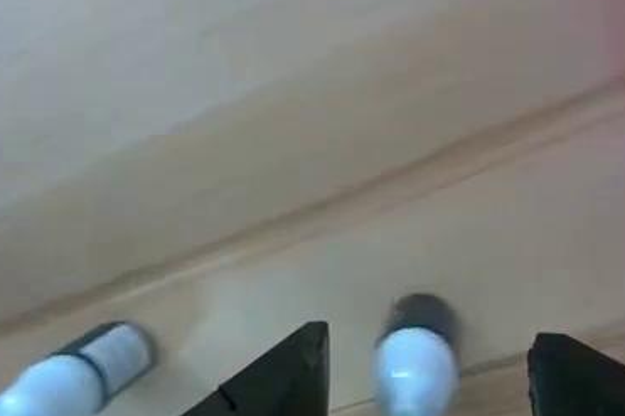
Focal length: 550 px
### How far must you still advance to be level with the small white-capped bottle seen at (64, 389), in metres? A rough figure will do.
about 0.01 metres

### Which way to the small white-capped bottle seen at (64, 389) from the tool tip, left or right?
left

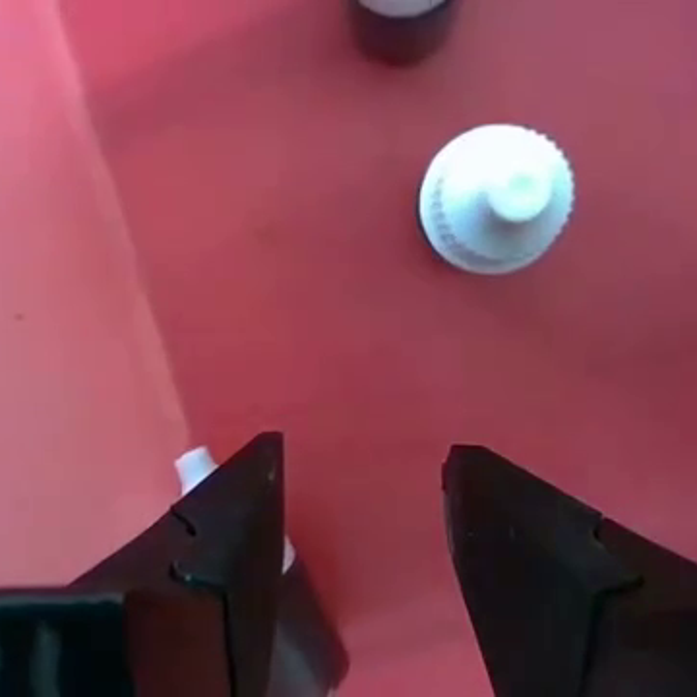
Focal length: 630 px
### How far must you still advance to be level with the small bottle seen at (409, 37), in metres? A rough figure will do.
about 0.02 metres

